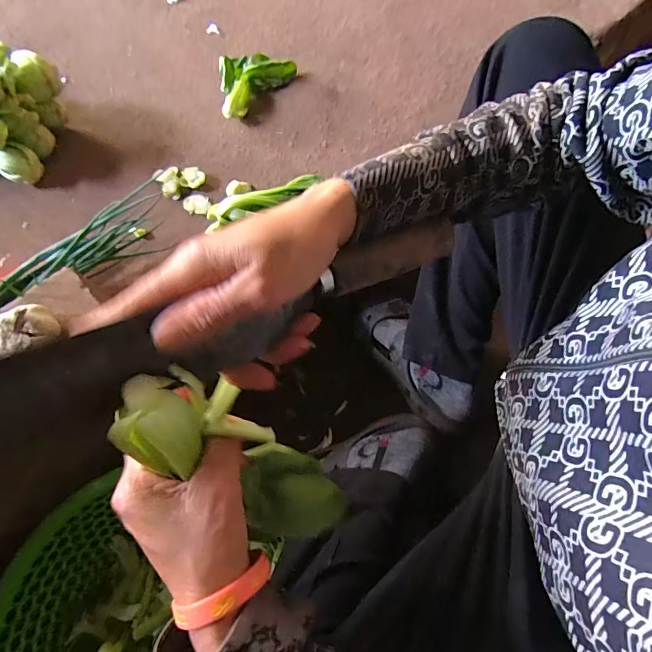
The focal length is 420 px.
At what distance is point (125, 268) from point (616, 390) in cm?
55.2

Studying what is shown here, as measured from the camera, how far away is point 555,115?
0.946 ft

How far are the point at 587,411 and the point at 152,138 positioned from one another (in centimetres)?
68.1

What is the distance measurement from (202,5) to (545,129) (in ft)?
2.494

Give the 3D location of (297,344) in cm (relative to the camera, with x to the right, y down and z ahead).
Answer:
(-1.8, 1.2, 26.8)

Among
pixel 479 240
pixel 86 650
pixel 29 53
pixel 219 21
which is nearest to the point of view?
pixel 479 240

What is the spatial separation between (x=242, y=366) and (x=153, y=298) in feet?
0.231

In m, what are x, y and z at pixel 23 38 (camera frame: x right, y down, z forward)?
(-0.530, -0.504, 0.732)

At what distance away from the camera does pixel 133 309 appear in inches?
8.37

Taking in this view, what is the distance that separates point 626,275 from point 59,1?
1.029m

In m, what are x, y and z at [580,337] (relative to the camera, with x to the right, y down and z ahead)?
(0.155, 0.007, 0.254)

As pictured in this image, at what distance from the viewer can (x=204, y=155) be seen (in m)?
0.631

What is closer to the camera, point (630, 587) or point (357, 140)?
point (630, 587)

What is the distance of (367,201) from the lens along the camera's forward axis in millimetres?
247

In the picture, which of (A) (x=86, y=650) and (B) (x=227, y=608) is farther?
(A) (x=86, y=650)

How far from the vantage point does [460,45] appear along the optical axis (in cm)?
68.7

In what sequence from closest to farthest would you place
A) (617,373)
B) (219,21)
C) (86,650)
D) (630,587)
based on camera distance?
(630,587)
(617,373)
(86,650)
(219,21)

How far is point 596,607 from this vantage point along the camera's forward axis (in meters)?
0.184

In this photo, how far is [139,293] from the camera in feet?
0.703

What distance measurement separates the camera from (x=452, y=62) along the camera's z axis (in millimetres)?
684

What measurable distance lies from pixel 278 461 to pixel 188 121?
57.9 cm

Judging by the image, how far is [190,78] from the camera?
66.9 cm

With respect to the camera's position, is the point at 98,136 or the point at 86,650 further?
the point at 98,136
